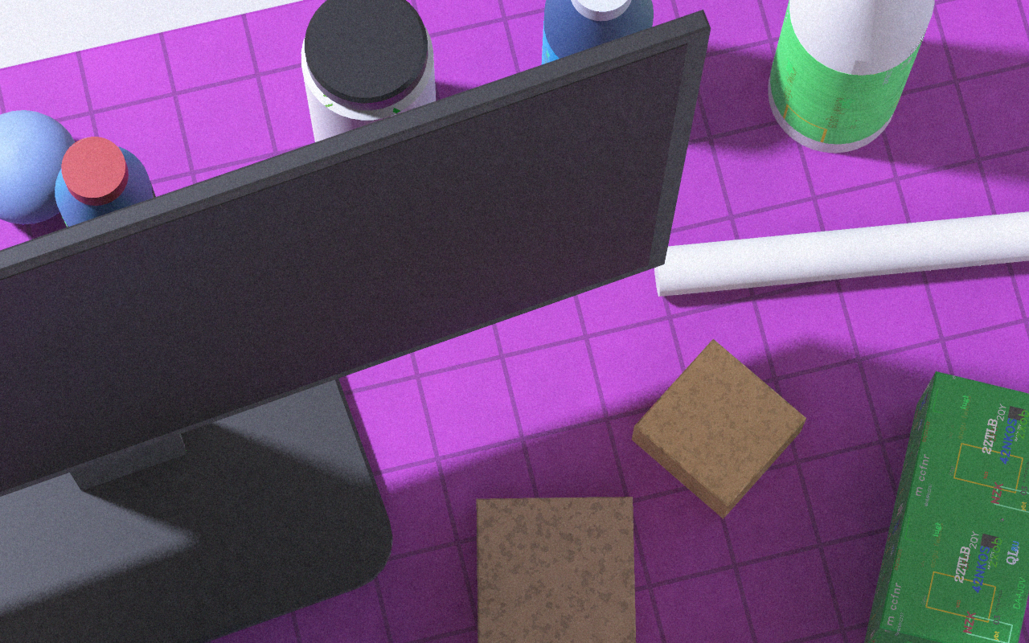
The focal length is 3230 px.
**Distance of the jar at 365,63 from the lens?**
It's roughly 5.0 feet from the lens.

**How far is it from the ball at 30,165 over to the jar at 365,63?**
Straight line: 0.6 feet.

**Is the spot at 50,457 less than 8 feet out from the lens?**
Yes

**The box at 718,428 is how far from the camera?**
Looks like 5.2 feet.

**depth of the ball at 30,165**
About 5.2 feet.

**Along the viewing direction, how far away is the spot at 44,618?**
5.1 feet or so.

**Find the depth of the spot at 321,483.**
About 5.2 feet from the camera.

